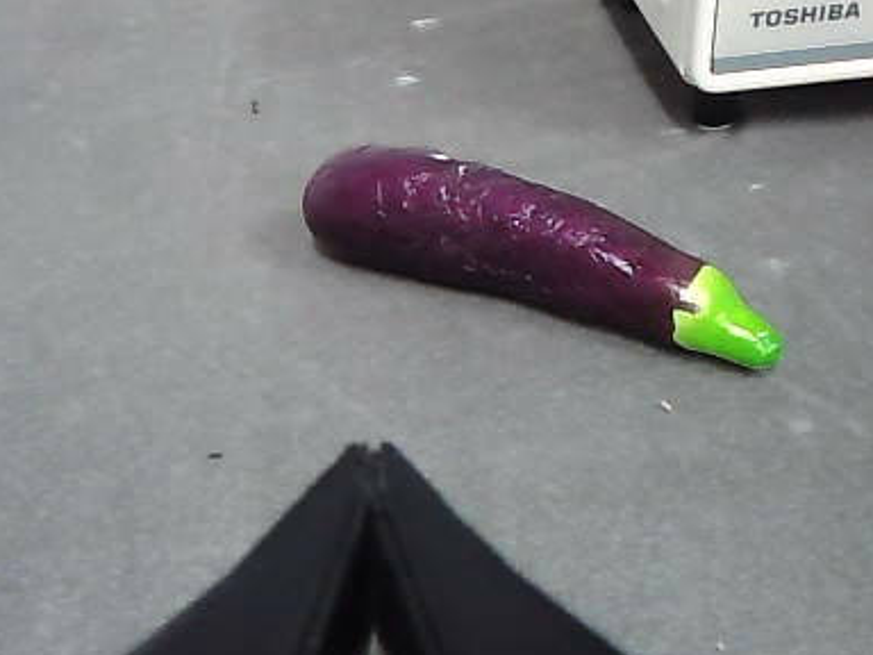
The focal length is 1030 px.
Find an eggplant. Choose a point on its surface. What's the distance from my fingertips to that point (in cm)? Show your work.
Where the fingertips would meet: pixel (378, 518), depth ≈ 12.3 cm
Eggplant: pixel (421, 212), depth ≈ 34.9 cm
Forward = object depth − fingertip depth = 34.9 − 12.3 = 22.6 cm
Right of the fingertips ≈ 1.7 cm
Down from the fingertips ≈ -4.9 cm
Distance = √(forward² + right² + down²) = √(22.6² + 1.7² + (-4.9)²) = 23.2 cm
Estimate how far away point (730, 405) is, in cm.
30.0
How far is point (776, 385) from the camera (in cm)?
30.5
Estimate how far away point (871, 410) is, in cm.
29.3
